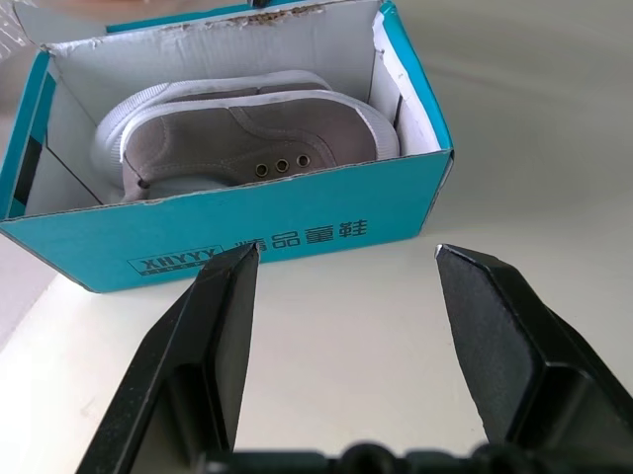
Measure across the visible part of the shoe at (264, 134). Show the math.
Real size ≈ 14.2 cm
Edges: (123, 156), (384, 116)
Apparent size = sqrt((384 - 123)^2 + (156 - 116)^2) = 264 px
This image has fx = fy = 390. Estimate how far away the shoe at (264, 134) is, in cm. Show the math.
Depth = focal length * real size / apparent size = 390 * 14.2 / 264 = 21.0 cm
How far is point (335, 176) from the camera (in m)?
0.172
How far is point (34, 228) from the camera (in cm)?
16.7
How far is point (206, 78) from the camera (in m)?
0.249
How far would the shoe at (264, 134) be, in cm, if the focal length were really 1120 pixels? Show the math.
Depth = focal length * real size / apparent size = 1120 * 14.2 / 264 = 60.2 cm
